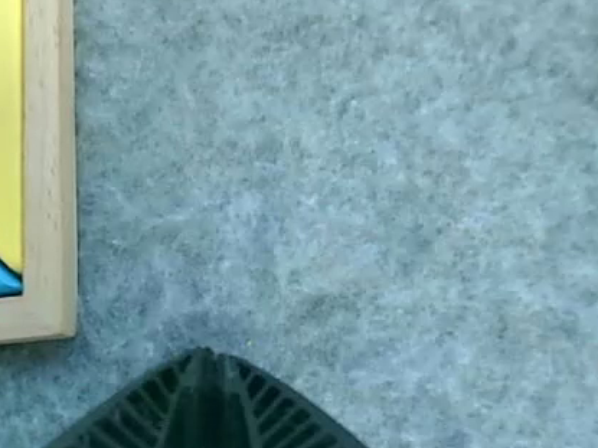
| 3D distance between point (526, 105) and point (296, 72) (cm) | 5 |
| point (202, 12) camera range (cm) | 16 |
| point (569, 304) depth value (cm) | 14 |
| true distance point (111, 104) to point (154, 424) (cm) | 9 |
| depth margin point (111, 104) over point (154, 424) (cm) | 6 |
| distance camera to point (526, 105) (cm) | 15 |
